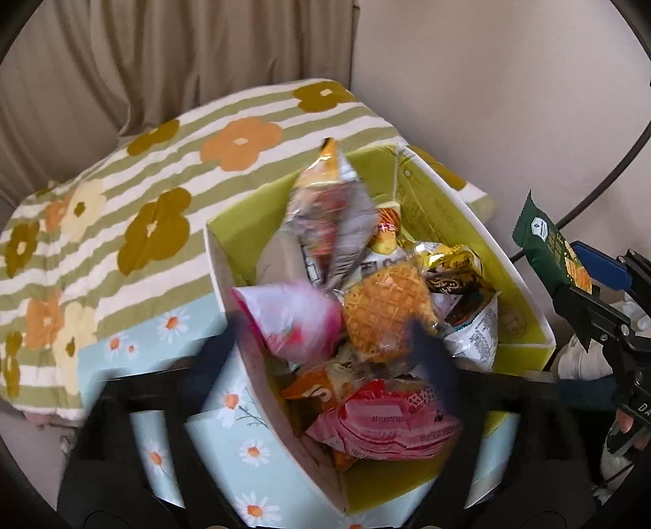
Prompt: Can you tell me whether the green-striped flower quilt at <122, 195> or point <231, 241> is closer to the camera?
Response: Point <231, 241>

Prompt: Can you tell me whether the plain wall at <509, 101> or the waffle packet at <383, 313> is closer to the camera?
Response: The waffle packet

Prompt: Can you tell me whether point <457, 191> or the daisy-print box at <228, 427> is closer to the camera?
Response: The daisy-print box at <228, 427>

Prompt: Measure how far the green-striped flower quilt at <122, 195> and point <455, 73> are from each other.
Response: 120.7 centimetres

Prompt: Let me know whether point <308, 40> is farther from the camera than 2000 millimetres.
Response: No

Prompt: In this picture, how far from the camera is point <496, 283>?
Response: 22.0 centimetres

